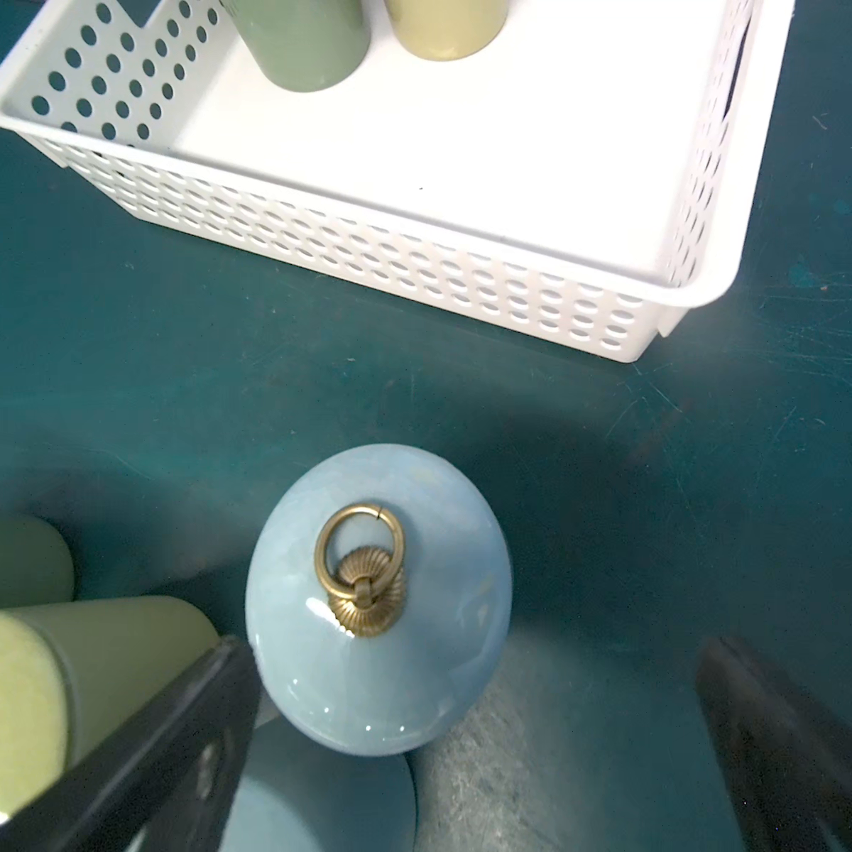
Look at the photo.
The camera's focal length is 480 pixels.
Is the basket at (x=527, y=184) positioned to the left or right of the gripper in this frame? right
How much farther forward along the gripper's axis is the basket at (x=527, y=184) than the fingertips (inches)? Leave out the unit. 9.6
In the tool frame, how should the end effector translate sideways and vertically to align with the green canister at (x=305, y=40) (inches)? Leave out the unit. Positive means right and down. (-3.9, -5.6)
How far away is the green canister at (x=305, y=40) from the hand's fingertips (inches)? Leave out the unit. 12.9
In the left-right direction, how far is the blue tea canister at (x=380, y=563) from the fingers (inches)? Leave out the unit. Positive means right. -1.0
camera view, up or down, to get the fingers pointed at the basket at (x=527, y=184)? up
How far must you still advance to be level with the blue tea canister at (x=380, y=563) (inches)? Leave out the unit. 1.6
